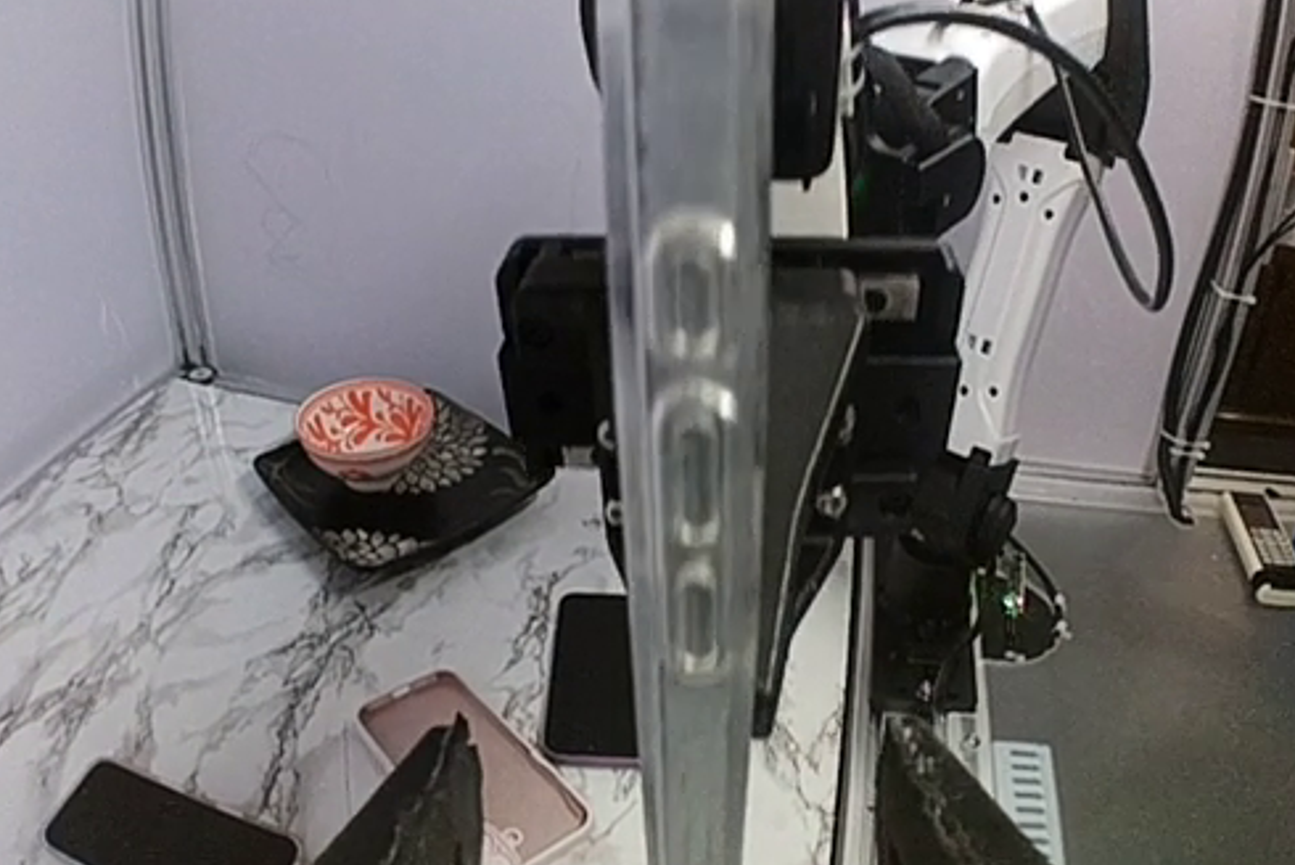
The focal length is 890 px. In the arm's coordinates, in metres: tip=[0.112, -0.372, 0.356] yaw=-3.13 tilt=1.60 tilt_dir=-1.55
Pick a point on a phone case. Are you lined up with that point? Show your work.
Phone case: at (537, 816)
Going straight down, the gripper lands: below the image
Error right in the image ~ -0.059 m
Error up in the image ~ 0.222 m
Image right, in the arm's axes = (cos(yaw), sin(yaw)) = (cos(-3.13), sin(-3.13)) = (-1.000, -0.012)
Image up, in the arm's axes = (-sin(yaw), cos(yaw)) = (0.012, -1.000)
Move = error right * image right + error up * image up = -0.059 * (-1.000, -0.012) + 0.222 * (0.012, -1.000) = (0.062, -0.221) m
New position = tip + move = (0.112, -0.372) + (0.062, -0.221) = (0.174, -0.593) m
Distance to move = sqrt(0.062**2 + (-0.221)**2) = 0.230 m
Lined up (within 0.02 m)? 0.230 >= 0.02, so no
